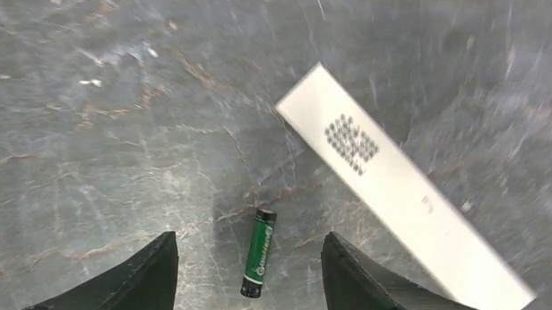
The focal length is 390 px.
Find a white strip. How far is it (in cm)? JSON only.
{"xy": [397, 192], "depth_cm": 18.3}
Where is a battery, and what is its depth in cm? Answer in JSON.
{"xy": [265, 217], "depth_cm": 18.3}
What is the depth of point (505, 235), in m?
0.184
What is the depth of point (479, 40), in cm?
17.5
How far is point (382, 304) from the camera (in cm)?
8.2
